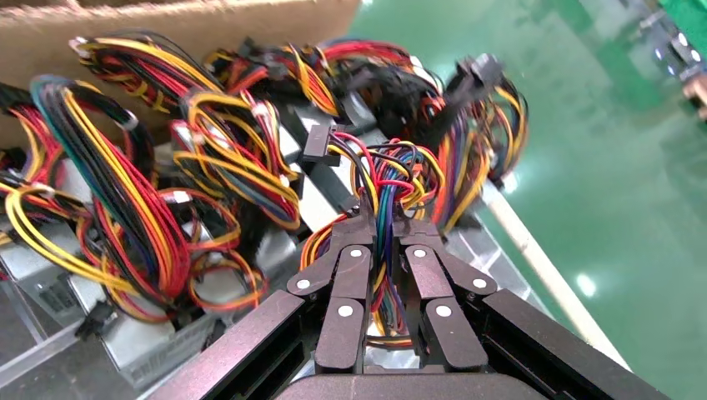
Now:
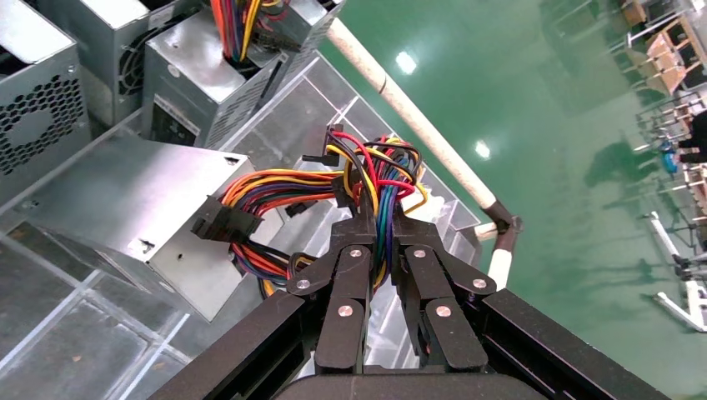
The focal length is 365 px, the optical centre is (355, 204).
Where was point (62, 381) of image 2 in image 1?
out of view
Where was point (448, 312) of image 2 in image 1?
on the gripper
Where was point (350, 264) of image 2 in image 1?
on the gripper
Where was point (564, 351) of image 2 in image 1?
on the gripper
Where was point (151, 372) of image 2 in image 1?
out of view
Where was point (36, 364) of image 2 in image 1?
out of view
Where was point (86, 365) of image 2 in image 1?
out of view
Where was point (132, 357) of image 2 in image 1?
out of view
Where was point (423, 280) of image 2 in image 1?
on the gripper
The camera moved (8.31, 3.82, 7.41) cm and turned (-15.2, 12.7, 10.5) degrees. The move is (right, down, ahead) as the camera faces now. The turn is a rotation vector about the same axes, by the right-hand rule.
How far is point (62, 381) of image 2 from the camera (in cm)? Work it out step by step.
Same point in image 1: out of view, so can't triangulate
Estimated depth ≈ 27.7 cm
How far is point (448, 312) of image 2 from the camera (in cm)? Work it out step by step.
Same point in image 1: it moves with the camera, so can't triangulate
Estimated depth ≈ 8.8 cm
